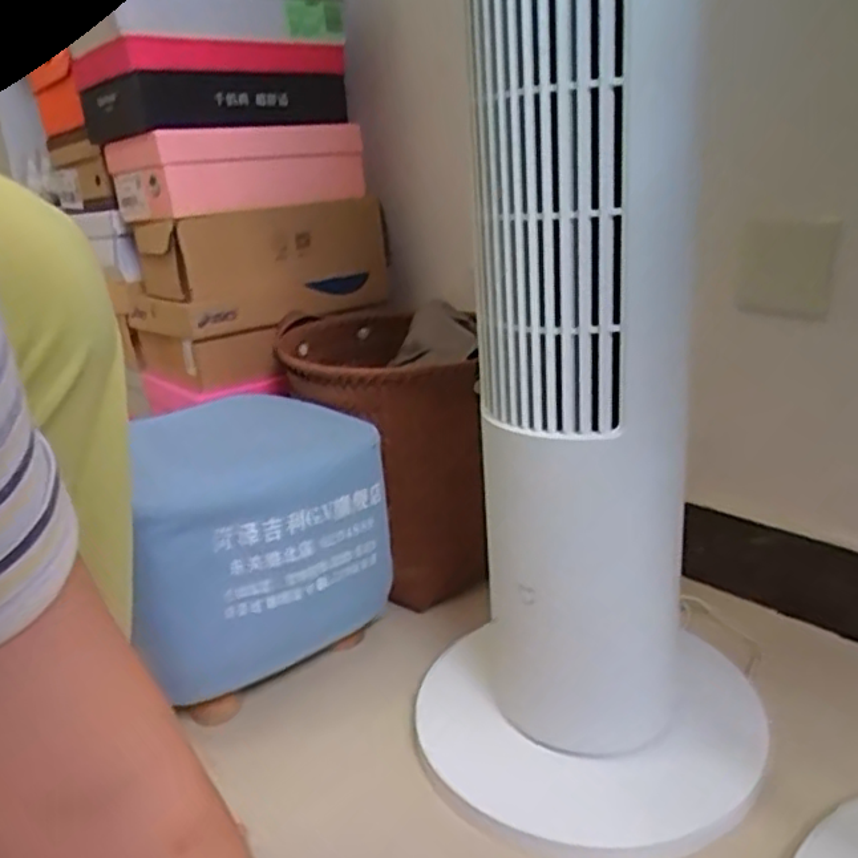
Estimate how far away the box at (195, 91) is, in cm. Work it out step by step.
Edges: (79, 94), (344, 69)
Real size ≈ 35.4 cm
Apparent size = √((344 - 79)² + (94 - 69)²) = 266 px
Focal length ≈ 770 px
Distance = focal length × real size / apparent size = 770 × 35.4 / 266 = 102.5 cm
